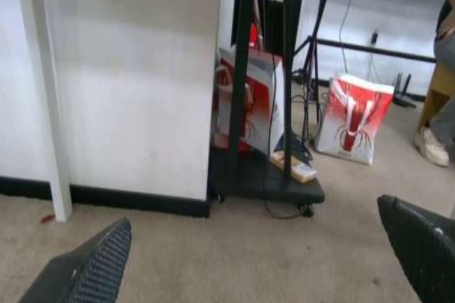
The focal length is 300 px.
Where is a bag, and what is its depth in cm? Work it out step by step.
Pixel: (360, 102)
Edge pixels: (325, 111), (379, 125)
Span in the image = √((379 − 325)² + (125 − 111)²) = 56 px
Real span ≈ 26.2 cm
Depth = focal length × real span ÷ span in the image = 300 × 26.2 ÷ 56 = 140.4 cm
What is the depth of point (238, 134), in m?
1.023
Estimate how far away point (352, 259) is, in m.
0.945
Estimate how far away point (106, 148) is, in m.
0.906
